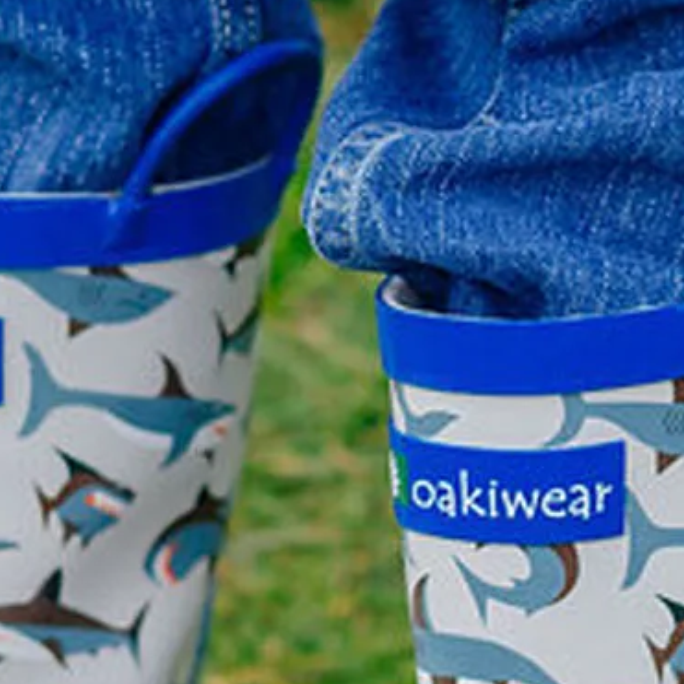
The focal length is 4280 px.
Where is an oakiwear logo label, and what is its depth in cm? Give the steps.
Position in the image: (509, 491)
Endpoints: (391, 485), (625, 498)
Size in pixels = sqrt((625 - 391)^2 + (498 - 485)^2) = 234 px
True size: about 3.9 cm
Distance = focal length * true size / size in pixels = 4280 * 3.9 / 234 = 71.3 cm
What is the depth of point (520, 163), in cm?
68.8
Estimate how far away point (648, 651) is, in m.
0.721
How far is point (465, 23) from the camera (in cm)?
70.7
